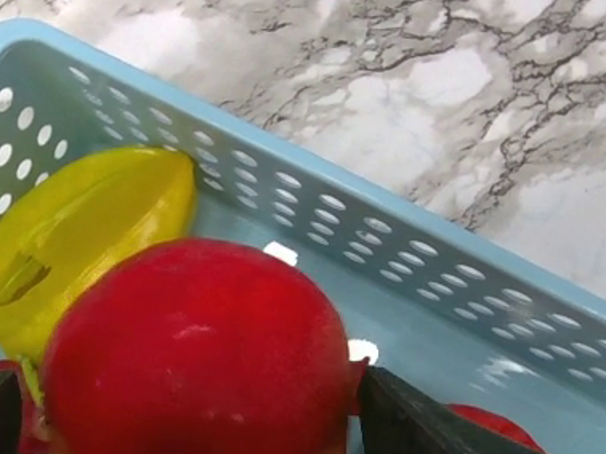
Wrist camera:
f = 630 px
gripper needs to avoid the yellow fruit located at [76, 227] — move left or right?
right
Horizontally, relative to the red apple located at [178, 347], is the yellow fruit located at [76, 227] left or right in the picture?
left
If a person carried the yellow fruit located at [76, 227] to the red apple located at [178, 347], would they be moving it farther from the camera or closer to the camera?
closer
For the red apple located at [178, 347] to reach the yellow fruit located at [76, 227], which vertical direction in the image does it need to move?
up
